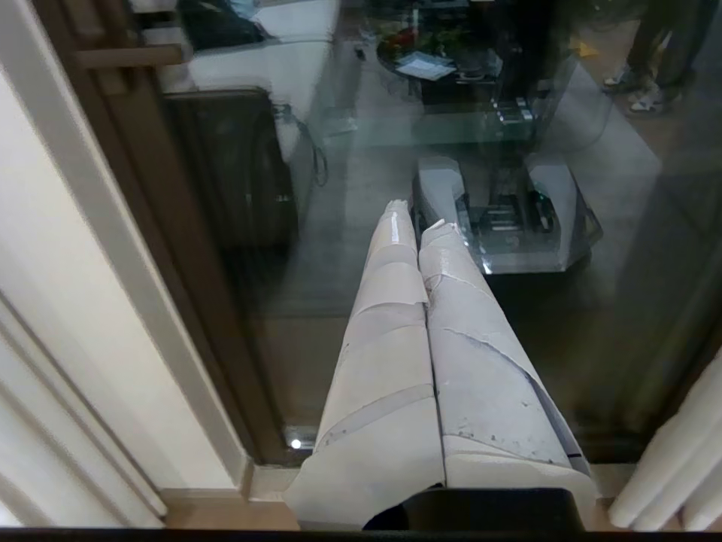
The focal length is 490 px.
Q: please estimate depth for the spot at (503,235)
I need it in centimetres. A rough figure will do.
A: The camera sees the spot at (503,235) at a depth of 80 centimetres.
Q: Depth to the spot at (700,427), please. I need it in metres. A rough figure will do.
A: The spot at (700,427) appears at a camera distance of 0.89 metres.
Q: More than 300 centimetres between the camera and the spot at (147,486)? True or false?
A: False.
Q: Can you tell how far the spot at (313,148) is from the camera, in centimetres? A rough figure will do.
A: From where the picture was taken, the spot at (313,148) is about 72 centimetres away.
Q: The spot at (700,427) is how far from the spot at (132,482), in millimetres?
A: From the spot at (132,482) to the spot at (700,427) it is 1248 millimetres.
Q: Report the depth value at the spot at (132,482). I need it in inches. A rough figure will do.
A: The distance from the camera to the spot at (132,482) is 47 inches.
